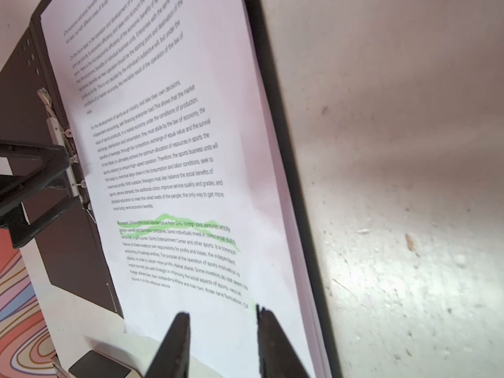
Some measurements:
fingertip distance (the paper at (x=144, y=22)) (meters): 0.164
